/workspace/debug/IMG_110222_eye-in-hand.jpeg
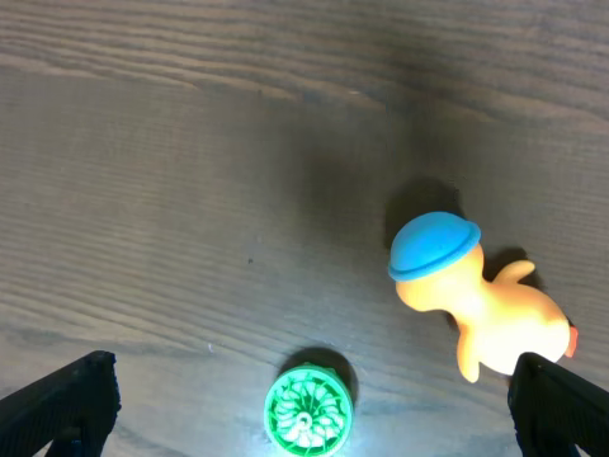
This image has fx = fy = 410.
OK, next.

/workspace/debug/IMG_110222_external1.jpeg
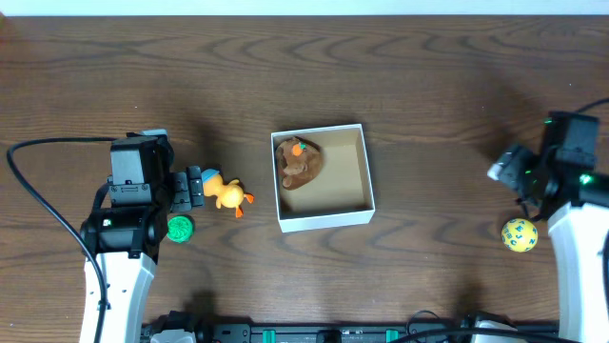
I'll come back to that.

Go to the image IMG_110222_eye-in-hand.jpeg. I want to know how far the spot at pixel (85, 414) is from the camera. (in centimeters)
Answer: 8.3
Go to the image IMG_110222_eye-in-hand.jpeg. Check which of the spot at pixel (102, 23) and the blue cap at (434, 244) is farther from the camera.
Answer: spot at pixel (102, 23)
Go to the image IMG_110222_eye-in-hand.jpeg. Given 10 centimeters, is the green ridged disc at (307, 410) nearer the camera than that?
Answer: no
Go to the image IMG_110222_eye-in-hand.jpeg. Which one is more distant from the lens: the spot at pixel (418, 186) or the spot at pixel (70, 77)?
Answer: spot at pixel (70, 77)
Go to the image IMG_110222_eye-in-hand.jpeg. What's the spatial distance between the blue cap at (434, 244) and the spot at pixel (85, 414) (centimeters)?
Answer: 17.2
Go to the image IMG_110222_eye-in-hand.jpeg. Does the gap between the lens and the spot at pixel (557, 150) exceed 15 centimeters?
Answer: yes
